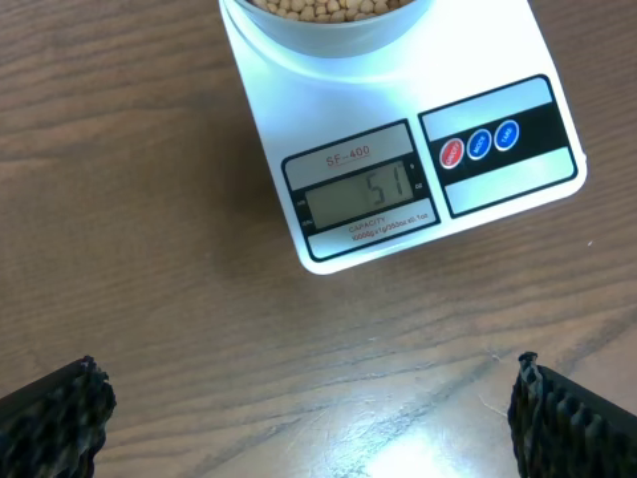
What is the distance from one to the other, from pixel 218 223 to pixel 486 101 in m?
0.154

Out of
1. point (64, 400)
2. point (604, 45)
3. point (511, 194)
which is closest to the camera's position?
point (64, 400)

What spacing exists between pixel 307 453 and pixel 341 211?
0.126 metres

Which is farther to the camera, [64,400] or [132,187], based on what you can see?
[132,187]

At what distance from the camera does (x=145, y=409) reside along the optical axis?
0.229 metres

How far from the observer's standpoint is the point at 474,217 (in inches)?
8.56

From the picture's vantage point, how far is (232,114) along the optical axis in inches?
9.65

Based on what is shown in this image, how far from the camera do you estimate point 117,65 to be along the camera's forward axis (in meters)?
0.252

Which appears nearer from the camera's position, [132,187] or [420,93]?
[420,93]

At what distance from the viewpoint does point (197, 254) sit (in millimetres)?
237

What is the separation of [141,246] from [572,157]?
231 mm

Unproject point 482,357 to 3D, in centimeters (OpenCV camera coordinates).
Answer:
(8.5, 6.1, 22.3)

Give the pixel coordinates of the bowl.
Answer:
[327,16]

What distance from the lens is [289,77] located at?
8.65 inches

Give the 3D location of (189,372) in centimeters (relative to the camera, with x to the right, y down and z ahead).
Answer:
(-7.0, 7.2, 23.0)

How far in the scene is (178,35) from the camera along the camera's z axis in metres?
0.253

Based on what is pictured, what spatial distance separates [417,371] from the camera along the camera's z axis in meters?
0.224

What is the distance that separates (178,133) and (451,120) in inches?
5.90
